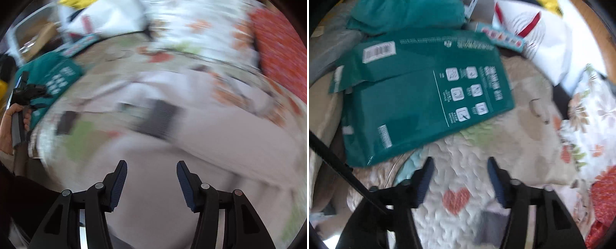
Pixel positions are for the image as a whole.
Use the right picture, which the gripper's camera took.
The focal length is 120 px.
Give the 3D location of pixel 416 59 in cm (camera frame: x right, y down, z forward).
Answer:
(-6.6, -10.4, 14.7)

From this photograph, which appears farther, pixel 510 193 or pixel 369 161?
pixel 369 161

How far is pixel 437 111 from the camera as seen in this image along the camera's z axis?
16.4 centimetres

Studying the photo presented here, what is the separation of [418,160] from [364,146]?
83 mm

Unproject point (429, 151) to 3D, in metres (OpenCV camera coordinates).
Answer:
(-0.048, 0.036, 0.171)

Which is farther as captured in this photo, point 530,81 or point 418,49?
point 530,81

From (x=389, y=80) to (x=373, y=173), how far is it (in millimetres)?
135

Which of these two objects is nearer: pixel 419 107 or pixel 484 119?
pixel 419 107

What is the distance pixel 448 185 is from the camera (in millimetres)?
156

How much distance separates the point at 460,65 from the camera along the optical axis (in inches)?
7.03

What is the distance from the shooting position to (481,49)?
201 mm

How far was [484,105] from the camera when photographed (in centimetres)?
20.2

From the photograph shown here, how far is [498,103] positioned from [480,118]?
5.5 centimetres

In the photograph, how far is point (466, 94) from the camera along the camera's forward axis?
0.606ft

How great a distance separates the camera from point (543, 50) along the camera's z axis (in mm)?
291

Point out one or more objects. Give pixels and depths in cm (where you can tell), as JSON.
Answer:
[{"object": "green package", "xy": [416, 99], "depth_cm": 15.0}, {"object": "garment", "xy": [491, 226], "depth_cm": 14.2}, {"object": "quilted bedspread", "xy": [501, 138], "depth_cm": 22.3}, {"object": "teal cloth", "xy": [404, 15]}, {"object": "floral pillow", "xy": [593, 124]}, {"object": "white bag", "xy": [539, 38]}]

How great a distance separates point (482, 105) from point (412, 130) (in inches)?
4.75

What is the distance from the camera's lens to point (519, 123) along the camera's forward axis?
0.263 m
